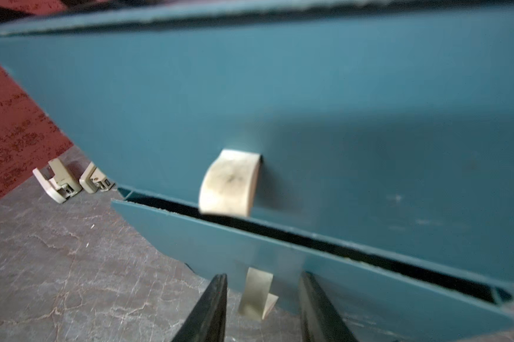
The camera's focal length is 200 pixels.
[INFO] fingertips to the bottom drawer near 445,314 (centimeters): 7.5
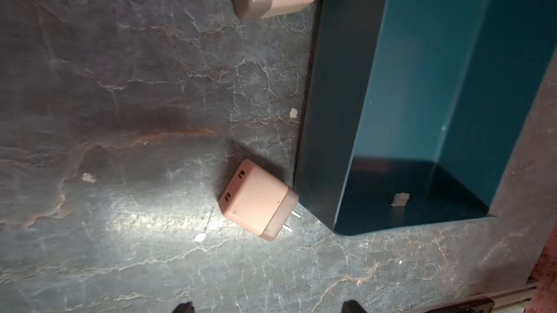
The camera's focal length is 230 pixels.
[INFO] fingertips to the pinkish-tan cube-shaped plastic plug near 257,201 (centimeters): 7.3
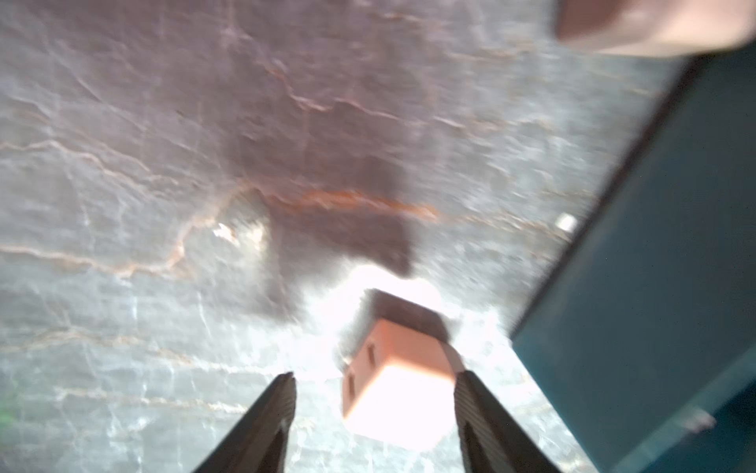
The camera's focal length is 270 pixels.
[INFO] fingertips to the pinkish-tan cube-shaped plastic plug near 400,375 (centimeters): 1.2
